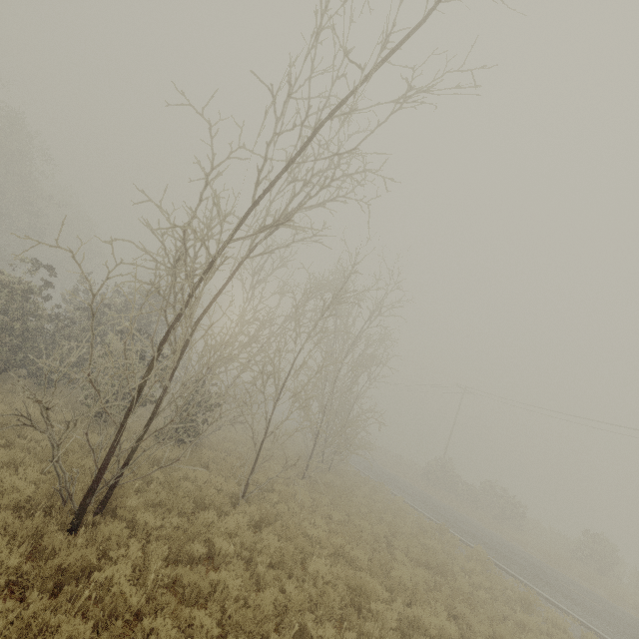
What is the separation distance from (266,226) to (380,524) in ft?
43.3

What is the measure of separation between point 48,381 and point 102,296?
11.1 meters

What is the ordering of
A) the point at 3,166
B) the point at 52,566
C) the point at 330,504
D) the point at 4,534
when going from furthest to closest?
the point at 3,166 > the point at 330,504 > the point at 4,534 > the point at 52,566

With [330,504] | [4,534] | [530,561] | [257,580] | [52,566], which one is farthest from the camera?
[530,561]

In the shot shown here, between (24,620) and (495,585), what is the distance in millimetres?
14070

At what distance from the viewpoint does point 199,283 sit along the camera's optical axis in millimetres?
6348

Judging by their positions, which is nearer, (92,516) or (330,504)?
(92,516)

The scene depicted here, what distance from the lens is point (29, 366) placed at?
43.9 feet

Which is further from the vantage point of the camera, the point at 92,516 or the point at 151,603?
the point at 92,516

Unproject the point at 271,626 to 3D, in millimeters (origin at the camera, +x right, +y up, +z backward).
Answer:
(-848, -5379, -5598)

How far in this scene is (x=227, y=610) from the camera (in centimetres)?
557

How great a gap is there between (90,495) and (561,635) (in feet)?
45.1

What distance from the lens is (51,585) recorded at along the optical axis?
186 inches

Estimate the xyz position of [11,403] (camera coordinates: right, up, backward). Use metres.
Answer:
(-10.45, -2.86, -10.84)

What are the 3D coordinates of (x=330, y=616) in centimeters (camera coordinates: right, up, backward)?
(25, -635, -683)

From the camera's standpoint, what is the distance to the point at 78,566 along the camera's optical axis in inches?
196

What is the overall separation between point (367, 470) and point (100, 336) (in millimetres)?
22727

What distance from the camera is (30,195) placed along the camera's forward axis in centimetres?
2850

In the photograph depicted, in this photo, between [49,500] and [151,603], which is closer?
[151,603]

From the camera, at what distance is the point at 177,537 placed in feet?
21.7

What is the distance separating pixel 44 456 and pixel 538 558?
2715 centimetres

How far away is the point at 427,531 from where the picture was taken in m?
15.9

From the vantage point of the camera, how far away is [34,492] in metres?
6.82
